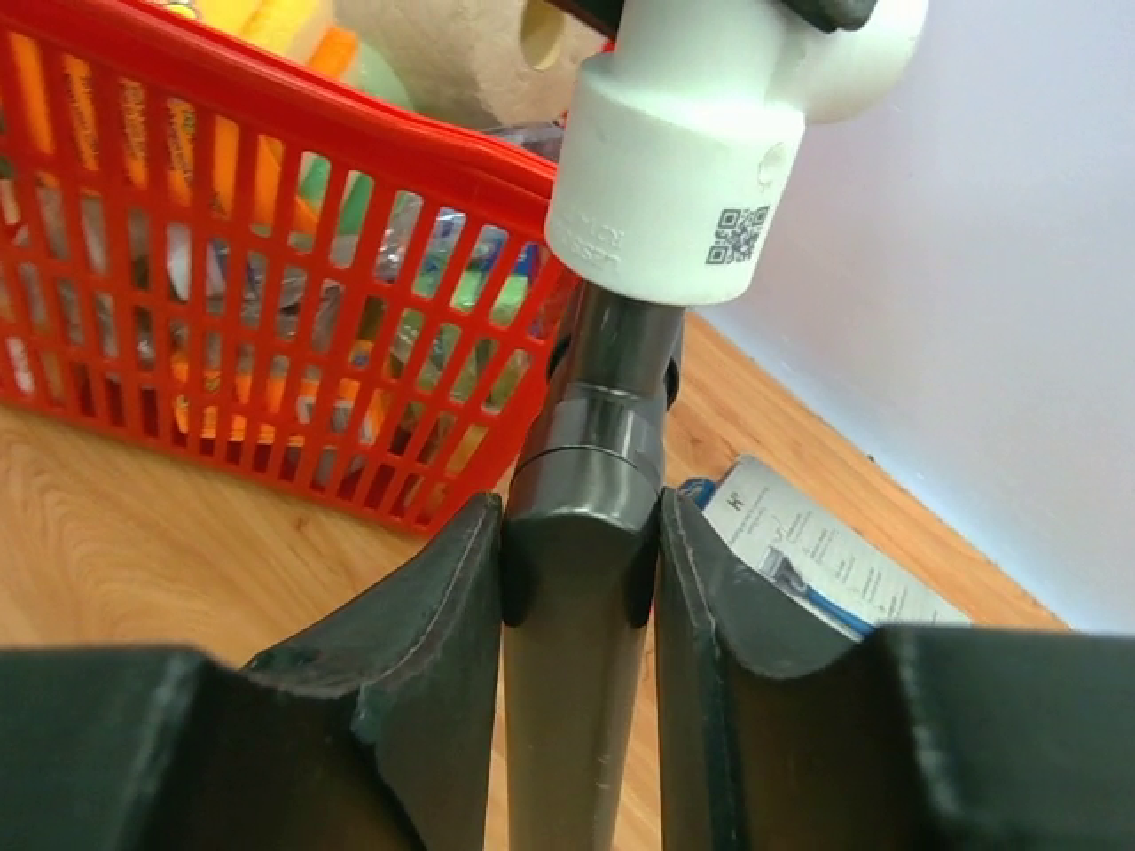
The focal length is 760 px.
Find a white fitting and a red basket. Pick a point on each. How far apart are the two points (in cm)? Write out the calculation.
White fitting: at (694, 101), depth ≈ 10.5 cm
Red basket: at (407, 367), depth ≈ 31.8 cm
Gap across the image ≈ 8.9 cm
Depth gap = 31.8 - 10.5 = 21.3 cm
Straight-line distance = sqrt(gap across the image^2 + depth gap^2) = sqrt(8.9^2 + 21.3^2) = 23.1 cm
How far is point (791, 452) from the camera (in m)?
0.625
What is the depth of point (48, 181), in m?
0.278
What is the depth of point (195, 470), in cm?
39.3
